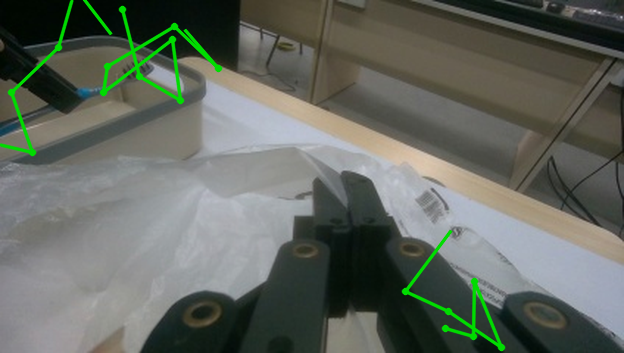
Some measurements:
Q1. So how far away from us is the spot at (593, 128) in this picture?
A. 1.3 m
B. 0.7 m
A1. A

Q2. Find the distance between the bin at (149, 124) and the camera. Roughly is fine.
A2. 0.3 m.

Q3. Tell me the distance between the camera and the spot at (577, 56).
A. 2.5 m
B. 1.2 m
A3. B

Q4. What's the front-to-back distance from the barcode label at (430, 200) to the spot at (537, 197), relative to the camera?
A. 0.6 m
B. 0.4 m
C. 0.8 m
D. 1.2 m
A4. D

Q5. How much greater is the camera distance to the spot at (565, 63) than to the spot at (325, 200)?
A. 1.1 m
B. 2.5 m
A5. A

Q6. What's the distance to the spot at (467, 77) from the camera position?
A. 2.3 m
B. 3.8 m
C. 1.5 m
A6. C

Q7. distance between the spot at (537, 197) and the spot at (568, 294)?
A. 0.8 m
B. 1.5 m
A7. B

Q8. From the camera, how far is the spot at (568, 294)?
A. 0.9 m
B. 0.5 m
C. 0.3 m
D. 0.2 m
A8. C

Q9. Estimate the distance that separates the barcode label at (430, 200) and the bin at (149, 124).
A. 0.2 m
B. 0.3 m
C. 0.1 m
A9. B

